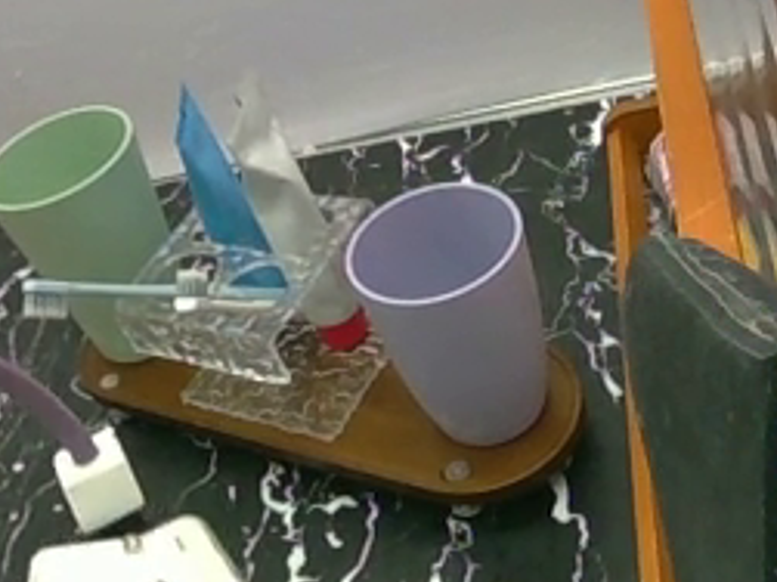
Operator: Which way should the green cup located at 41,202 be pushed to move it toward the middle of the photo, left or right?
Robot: Right.
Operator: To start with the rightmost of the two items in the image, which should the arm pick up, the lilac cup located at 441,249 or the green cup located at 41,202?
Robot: The lilac cup.
